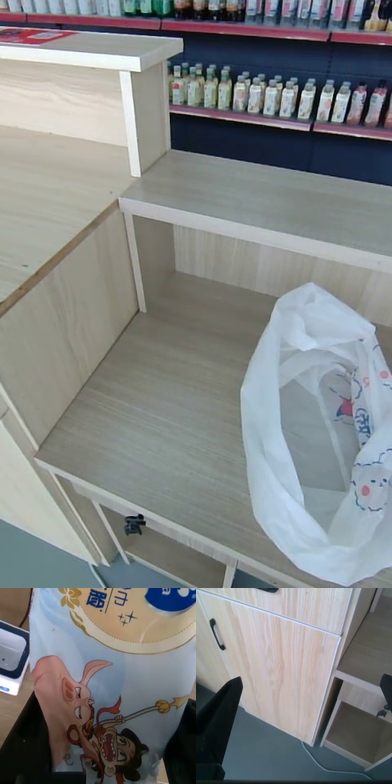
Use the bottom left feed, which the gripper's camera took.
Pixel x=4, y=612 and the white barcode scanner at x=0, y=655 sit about 13.7 centimetres from each other.
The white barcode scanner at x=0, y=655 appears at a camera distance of 35.4 centimetres.
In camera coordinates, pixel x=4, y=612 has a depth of 43.3 centimetres.
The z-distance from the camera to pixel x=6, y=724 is 37.9 centimetres.
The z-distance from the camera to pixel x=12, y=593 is 45.4 centimetres.
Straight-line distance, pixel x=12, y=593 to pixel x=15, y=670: 20.9 centimetres.
